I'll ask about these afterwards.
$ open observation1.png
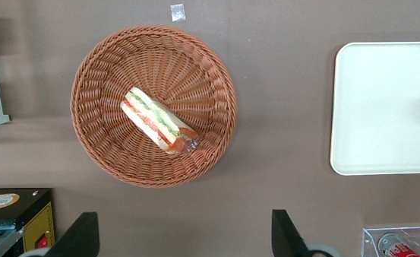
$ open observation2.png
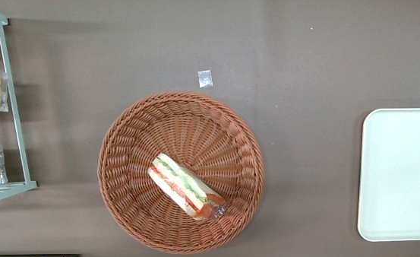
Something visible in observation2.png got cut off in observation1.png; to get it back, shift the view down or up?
Up.
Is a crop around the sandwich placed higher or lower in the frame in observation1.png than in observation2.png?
Higher.
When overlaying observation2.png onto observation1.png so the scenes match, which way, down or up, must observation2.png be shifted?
Up.
